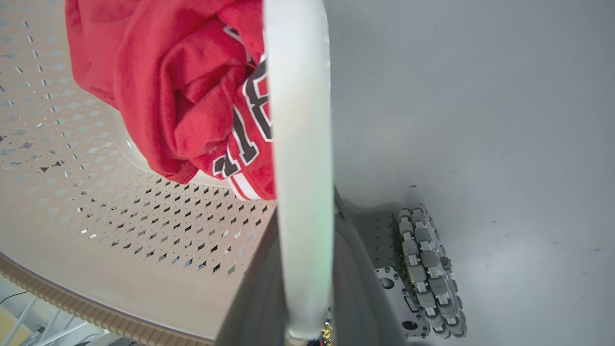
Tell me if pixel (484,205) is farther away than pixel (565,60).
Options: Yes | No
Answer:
Yes
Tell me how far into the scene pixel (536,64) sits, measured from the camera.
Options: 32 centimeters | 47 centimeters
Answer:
32 centimeters
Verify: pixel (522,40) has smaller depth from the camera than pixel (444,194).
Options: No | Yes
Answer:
Yes
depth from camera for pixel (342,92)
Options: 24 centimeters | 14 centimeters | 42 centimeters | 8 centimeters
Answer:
42 centimeters
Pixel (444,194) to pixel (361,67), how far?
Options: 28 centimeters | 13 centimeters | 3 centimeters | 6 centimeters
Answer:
28 centimeters
